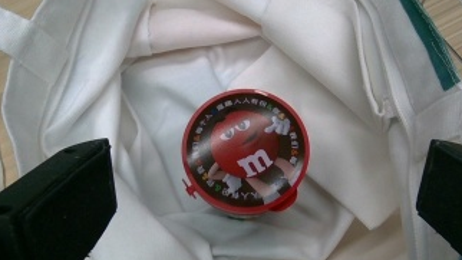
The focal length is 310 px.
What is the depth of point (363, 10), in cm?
20.4
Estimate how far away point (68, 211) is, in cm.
7.1
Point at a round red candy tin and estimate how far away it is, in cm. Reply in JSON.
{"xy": [244, 138], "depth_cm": 15.5}
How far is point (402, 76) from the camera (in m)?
0.17
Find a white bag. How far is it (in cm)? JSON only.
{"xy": [132, 46], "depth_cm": 23.6}
